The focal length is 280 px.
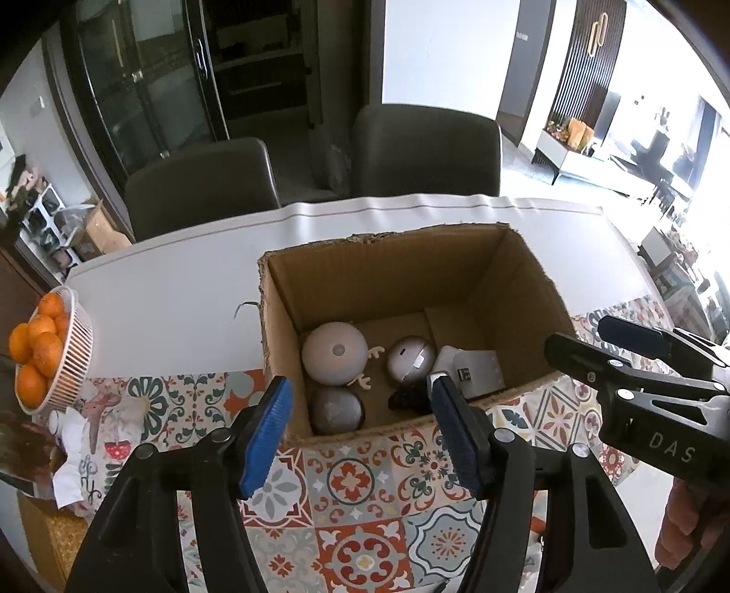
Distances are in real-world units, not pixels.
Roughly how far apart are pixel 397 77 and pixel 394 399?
1219 millimetres

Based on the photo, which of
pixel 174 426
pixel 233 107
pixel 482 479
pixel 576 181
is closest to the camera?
pixel 482 479

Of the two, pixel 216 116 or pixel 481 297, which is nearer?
pixel 481 297

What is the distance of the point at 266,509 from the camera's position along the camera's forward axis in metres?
0.235

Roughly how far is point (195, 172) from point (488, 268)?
53.7 cm

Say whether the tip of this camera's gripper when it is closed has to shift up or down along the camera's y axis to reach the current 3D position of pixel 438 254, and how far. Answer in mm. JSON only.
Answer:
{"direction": "up", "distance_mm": 87}

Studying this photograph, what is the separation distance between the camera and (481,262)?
0.911 ft

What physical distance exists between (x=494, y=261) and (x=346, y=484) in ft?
0.935

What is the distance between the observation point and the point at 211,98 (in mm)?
848

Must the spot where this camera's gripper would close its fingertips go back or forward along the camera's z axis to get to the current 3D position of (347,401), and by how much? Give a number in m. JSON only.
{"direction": "forward", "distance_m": 0.136}

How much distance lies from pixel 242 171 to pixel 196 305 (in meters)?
0.266

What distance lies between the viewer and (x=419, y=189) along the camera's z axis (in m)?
0.626

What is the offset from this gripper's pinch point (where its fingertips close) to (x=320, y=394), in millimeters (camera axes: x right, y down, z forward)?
(-42, 51, 144)

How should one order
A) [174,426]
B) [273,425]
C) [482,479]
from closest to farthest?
[482,479], [273,425], [174,426]

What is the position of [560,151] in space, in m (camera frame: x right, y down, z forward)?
(1.644, -1.310, 1.602)

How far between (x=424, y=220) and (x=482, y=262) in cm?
20.5

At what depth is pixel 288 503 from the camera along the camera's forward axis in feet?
0.789

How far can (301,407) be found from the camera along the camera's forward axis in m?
0.245

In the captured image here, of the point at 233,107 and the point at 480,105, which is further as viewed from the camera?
the point at 233,107

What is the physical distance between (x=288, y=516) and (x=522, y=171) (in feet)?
8.829

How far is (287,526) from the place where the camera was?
226mm

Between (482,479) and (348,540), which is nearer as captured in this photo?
(482,479)

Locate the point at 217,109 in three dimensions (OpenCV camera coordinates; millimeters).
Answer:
(-657, -913, 905)

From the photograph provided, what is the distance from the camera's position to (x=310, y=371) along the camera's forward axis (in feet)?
0.936

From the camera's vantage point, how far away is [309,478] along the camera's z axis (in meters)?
0.256

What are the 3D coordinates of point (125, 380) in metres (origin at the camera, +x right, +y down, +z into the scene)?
(-0.353, 0.104, 0.298)

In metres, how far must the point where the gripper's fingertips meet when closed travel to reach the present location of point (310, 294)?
0.155
